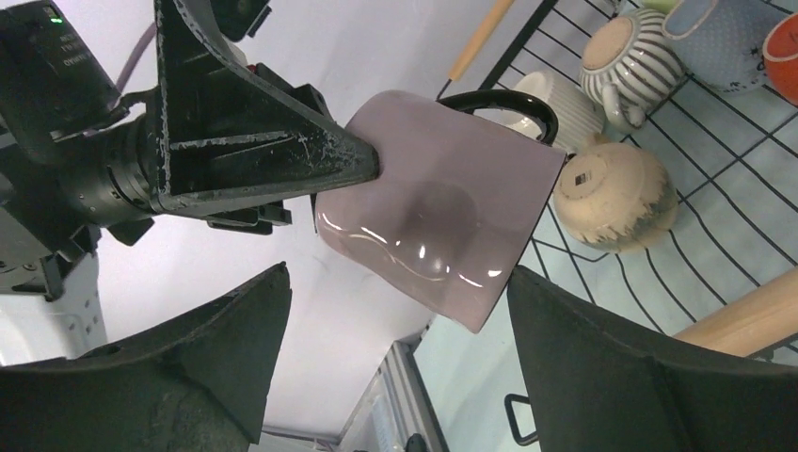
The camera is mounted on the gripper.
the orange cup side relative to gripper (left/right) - Right.
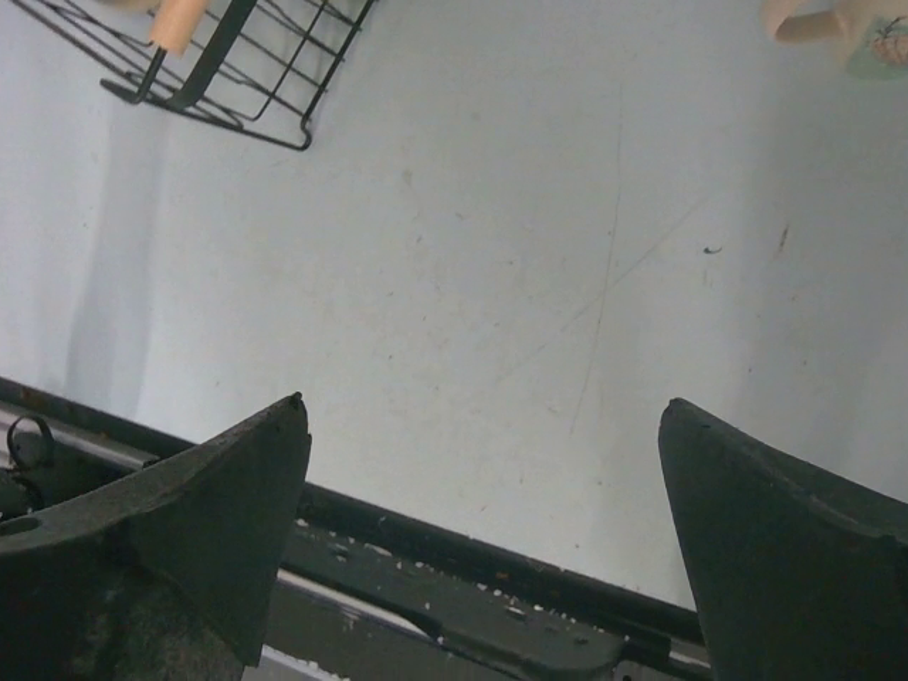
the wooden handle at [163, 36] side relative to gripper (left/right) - Left.
